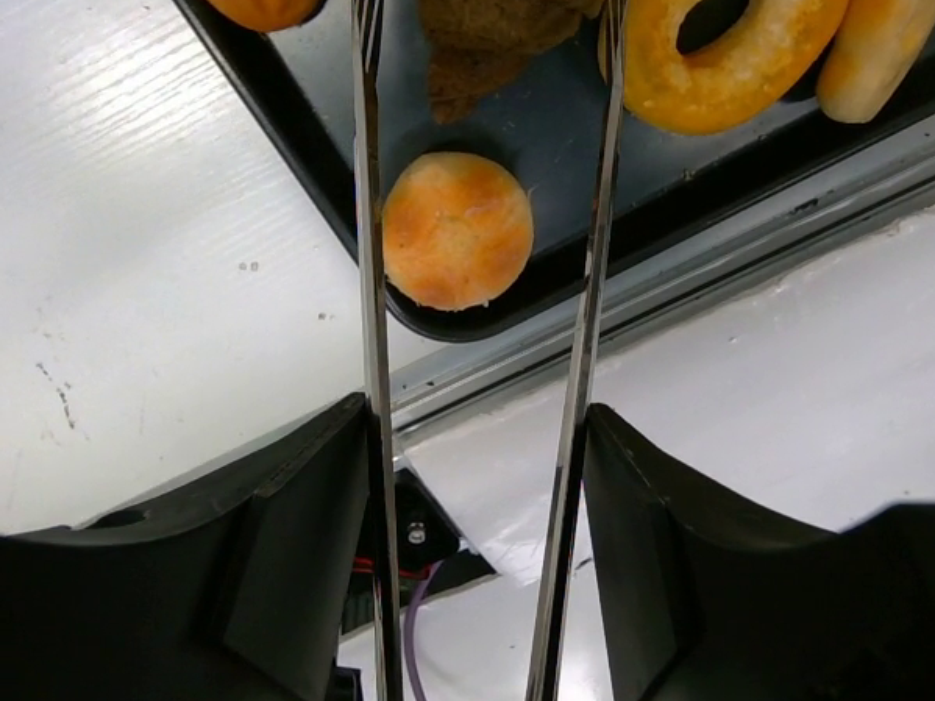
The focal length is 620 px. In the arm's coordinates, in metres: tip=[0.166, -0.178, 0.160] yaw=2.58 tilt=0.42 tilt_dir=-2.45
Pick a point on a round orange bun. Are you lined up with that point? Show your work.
Round orange bun: at (459, 225)
Where the gripper would land: (448, 252)
Error right in the picture ≈ 0.005 m
Error up in the picture ≈ 0.011 m
Picture right, in the arm's axes = (cos(yaw), sin(yaw)) = (cos(2.58), sin(2.58)) = (-0.846, 0.533)
Picture up, in the arm's axes = (-sin(yaw), cos(yaw)) = (-0.533, -0.846)
Move = error right * picture right + error up * picture up = 0.005 * (-0.846, 0.533) + 0.011 * (-0.533, -0.846) = (-0.010, -0.007) m
Target = tip + move = (0.166, -0.178) + (-0.010, -0.007) = (0.156, -0.185) m
Distance to move = sqrt((-0.010)^2 + (-0.007)^2) = 0.012 m
Lined up (within 0.02 m)? 0.012 < 0.02, so yes
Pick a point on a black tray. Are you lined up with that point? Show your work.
Black tray: at (681, 183)
Where the gripper would land: (448, 252)
Error right in the picture ≈ 0.111 m
Error up in the picture ≈ 0.018 m
Picture right, in the arm's axes = (cos(yaw), sin(yaw)) = (cos(2.58), sin(2.58)) = (-0.846, 0.533)
Picture up, in the arm's axes = (-sin(yaw), cos(yaw)) = (-0.533, -0.846)
Move = error right * picture right + error up * picture up = 0.111 * (-0.846, 0.533) + 0.018 * (-0.533, -0.846) = (-0.104, 0.044) m
Target = tip + move = (0.166, -0.178) + (-0.104, 0.044) = (0.062, -0.134) m
Distance to move = sqrt((-0.104)^2 + 0.044^2) = 0.113 m
Lined up (within 0.02 m)? 0.113 >= 0.02, so no
